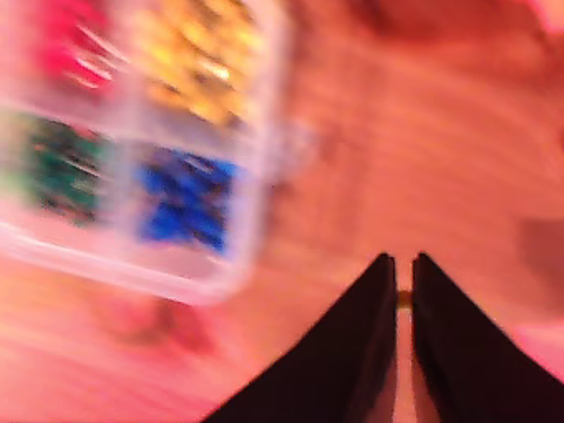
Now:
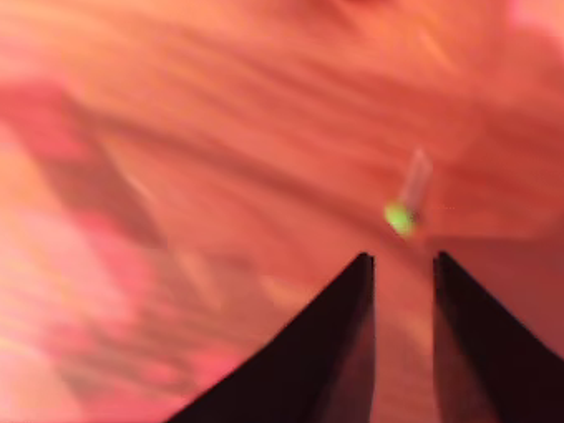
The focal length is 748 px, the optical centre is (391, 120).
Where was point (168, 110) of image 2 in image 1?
[53, 410]
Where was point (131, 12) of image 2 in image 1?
[26, 344]
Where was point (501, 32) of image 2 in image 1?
hidden
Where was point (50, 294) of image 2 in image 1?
out of view
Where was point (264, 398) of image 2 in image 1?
on the gripper
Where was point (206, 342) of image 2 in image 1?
out of view
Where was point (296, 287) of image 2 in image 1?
out of view
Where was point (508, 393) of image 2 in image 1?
on the gripper
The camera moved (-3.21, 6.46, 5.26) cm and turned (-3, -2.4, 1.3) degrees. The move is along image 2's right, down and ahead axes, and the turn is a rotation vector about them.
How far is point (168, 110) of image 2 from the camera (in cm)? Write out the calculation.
Match in image 1: (53, 410)
Lens distortion: small
Corrected for the turn = (53, 410) rotated by (3, 2.4, -1.3) degrees = (102, 368)
Disparity in y = 368 − 110 = 258 px
Pixels from centre = 368 − 120 = 248 px
Depth = (focal length × move down − pixels from centre × move ahead) ÷ disparity = (748 × 6.46 − 248 × 5.26) ÷ 258 = (4832.08 − 1304.48) ÷ 258 = 3527.6 ÷ 258 = 13.7 cm
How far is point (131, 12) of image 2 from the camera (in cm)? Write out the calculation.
Match in image 1: (26, 344)
Lens distortion: small
Corrected for the turn = (26, 344) rotated by (3, 2.4, -1.3) degrees = (73, 306)
Disparity in y = 306 − 12 = 294 px
Pixels from centre = 306 − 120 = 186 px
Depth = (focal length × move down − pixels from centre × move ahead) ÷ disparity = (748 × 6.46 − 186 × 5.26) ÷ 294 = (4832.08 − 978.36) ÷ 294 = 3853.72 ÷ 294 = 13.1 cm
